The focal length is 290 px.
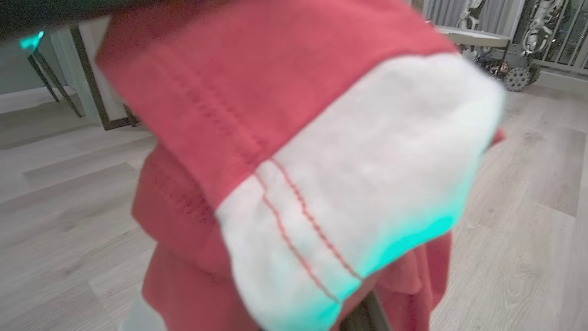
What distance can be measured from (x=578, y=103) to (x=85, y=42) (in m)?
3.570

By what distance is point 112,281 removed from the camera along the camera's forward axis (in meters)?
0.742

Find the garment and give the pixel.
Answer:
(301, 118)

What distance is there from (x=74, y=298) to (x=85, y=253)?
0.159 metres

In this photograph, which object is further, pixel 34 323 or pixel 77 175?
pixel 77 175

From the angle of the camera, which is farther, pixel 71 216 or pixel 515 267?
pixel 71 216

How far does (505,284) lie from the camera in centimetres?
71.2

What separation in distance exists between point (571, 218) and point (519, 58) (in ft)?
7.339

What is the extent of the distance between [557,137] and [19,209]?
2.609 m

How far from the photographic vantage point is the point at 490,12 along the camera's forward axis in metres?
2.942

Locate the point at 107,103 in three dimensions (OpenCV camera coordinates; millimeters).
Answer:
(-894, -295, 1515)

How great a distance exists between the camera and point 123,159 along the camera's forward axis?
4.259 feet

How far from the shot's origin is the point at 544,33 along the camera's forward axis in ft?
8.093

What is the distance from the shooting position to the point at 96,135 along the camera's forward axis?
1.525 m

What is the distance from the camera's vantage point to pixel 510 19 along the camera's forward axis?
2.876 metres

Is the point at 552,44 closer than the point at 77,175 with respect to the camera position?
No

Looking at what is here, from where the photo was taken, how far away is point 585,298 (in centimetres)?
66.6

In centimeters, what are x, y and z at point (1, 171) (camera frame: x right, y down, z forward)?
(-114.0, 2.5, 122.1)
